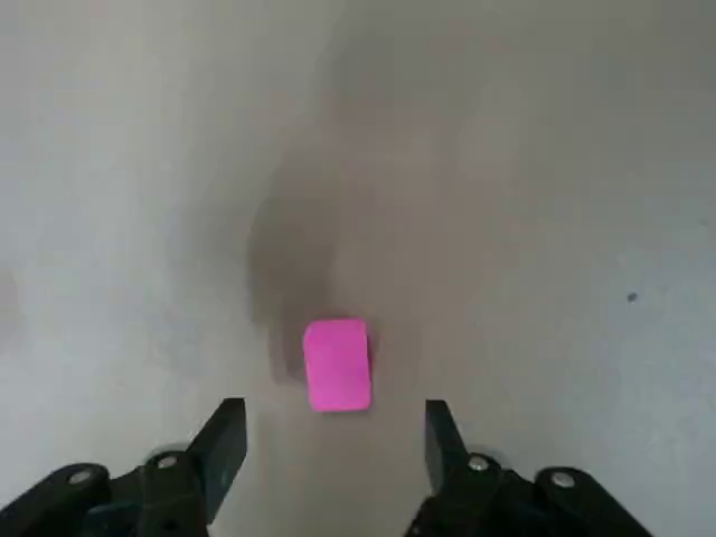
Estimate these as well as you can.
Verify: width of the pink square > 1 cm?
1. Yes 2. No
1.
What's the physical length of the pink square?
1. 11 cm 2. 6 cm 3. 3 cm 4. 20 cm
3.
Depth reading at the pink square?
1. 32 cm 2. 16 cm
2.
